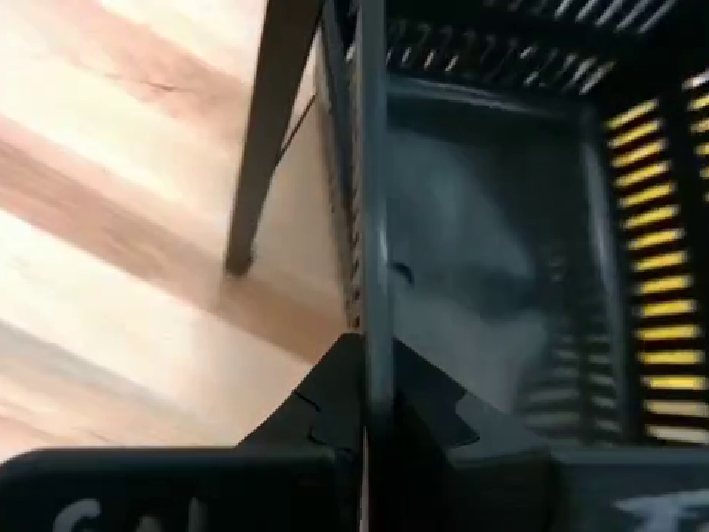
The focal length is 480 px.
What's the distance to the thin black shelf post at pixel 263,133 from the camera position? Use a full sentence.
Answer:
The thin black shelf post at pixel 263,133 is at a depth of 129 mm.
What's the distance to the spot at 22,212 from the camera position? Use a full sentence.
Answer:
The spot at 22,212 is at a depth of 218 mm.
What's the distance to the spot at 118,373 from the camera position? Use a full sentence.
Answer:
The spot at 118,373 is at a depth of 211 mm.
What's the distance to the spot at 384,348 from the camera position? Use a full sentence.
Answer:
The spot at 384,348 is at a depth of 82 mm.
